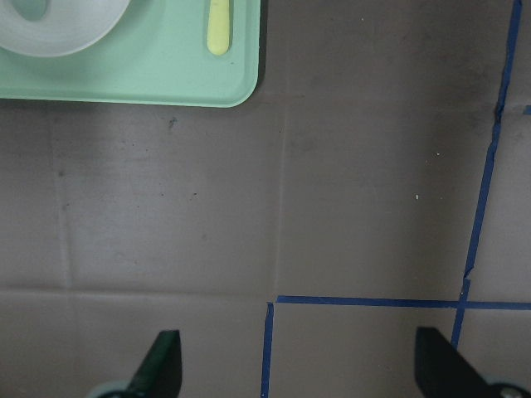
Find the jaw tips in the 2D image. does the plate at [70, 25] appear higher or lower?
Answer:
higher
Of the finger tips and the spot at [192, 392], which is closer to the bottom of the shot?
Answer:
the spot at [192, 392]
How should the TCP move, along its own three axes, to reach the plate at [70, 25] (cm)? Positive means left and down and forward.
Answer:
[+21, -21, +25]
